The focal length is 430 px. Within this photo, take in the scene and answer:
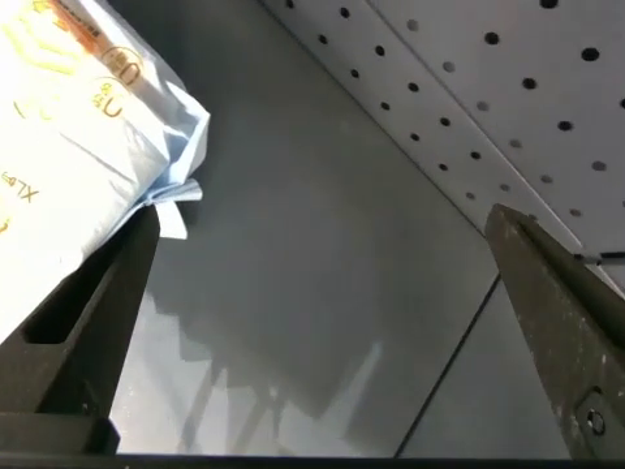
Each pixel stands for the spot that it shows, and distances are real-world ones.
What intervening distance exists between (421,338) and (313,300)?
77 mm

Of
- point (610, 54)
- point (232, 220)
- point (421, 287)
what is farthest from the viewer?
point (421, 287)

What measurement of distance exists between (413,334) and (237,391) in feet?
0.365

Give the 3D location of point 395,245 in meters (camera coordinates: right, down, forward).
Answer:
(0.049, 0.007, 0.260)

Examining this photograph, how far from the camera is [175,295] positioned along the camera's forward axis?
19.8cm

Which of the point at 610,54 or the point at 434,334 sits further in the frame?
the point at 434,334

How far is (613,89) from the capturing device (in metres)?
0.178

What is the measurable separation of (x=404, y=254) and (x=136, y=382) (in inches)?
6.39

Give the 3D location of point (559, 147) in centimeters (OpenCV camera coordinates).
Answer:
(11.5, -4.1, 20.9)

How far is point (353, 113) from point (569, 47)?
11.1cm

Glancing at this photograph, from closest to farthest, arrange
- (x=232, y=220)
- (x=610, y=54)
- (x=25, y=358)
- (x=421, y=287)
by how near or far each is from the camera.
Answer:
(x=25, y=358) < (x=610, y=54) < (x=232, y=220) < (x=421, y=287)

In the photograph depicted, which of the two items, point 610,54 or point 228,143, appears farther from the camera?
point 228,143

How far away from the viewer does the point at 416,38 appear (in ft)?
0.666

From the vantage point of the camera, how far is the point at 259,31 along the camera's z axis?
0.232m

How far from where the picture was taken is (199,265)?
205 millimetres

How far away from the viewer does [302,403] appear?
0.222 metres

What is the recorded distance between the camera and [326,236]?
239 millimetres

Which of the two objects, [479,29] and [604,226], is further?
[604,226]

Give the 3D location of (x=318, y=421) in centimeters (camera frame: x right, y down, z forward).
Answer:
(0.3, 9.8, 22.5)

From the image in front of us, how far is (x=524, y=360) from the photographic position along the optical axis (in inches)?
11.79

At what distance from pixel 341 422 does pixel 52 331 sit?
183 mm

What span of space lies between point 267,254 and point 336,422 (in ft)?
0.318

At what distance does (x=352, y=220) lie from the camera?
24.7 cm
